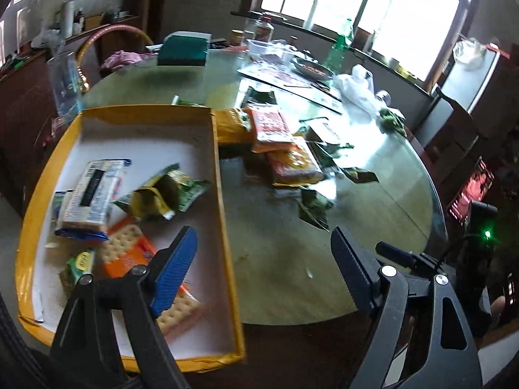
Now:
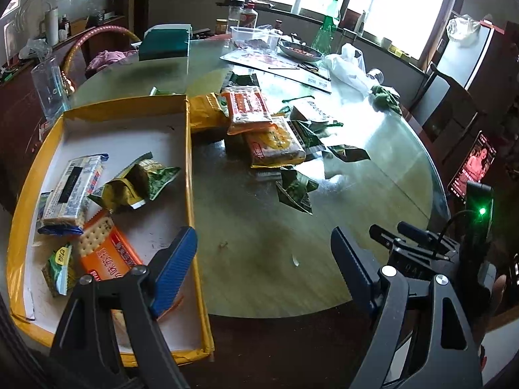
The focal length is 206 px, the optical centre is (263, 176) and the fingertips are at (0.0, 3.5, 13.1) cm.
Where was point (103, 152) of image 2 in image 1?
[126, 157]
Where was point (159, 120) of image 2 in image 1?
[183, 130]
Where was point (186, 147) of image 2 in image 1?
[215, 161]
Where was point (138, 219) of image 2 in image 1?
[167, 229]
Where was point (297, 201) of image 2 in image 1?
[316, 219]
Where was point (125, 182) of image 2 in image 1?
[154, 192]
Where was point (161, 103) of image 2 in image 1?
[186, 113]
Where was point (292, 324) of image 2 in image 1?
[305, 332]
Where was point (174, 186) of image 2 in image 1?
[203, 199]
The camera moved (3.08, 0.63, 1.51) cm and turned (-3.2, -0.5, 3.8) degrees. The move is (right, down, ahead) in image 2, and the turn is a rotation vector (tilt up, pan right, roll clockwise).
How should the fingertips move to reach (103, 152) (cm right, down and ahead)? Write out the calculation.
In image 1: (126, 157)
Lens distortion: too large to triangulate
Estimated depth ≈ 21.8 cm
Right of the camera ≈ -21.8 cm
Down from the camera ≈ -3.3 cm
From the fingertips = (right, down, depth) − fingertips = (-21.8, -3.3, 21.8) − (0.0, 3.5, 13.1) = (-21.8, -6.8, 8.7) cm
If I closed now, would that point be between the fingertips? no
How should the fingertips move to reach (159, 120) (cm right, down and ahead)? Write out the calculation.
In image 1: (183, 130)
Lens distortion: too large to triangulate
Estimated depth ≈ 27.5 cm
Right of the camera ≈ -15.7 cm
Down from the camera ≈ -8.5 cm
From the fingertips = (right, down, depth) − fingertips = (-15.7, -8.5, 27.5) − (0.0, 3.5, 13.1) = (-15.7, -12.0, 14.4) cm
If I closed now, would that point be between the fingertips? no
